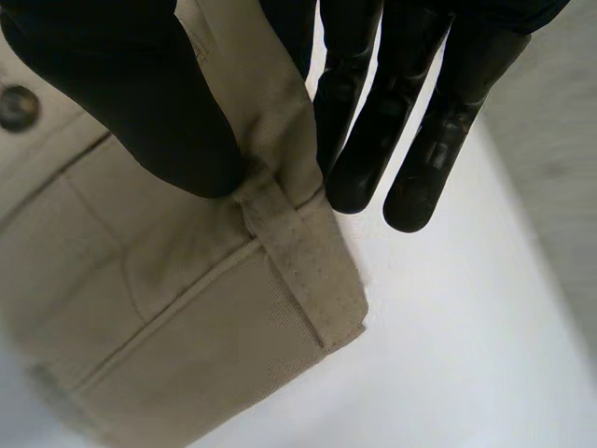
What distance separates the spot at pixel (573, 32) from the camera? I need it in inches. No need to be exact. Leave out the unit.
21
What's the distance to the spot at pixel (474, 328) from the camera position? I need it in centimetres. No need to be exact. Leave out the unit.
41
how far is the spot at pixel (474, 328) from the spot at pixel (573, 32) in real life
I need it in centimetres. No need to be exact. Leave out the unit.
45
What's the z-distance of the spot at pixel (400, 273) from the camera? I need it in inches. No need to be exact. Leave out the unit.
14
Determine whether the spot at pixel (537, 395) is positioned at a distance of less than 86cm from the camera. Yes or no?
Yes
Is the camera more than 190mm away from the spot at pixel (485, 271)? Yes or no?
Yes
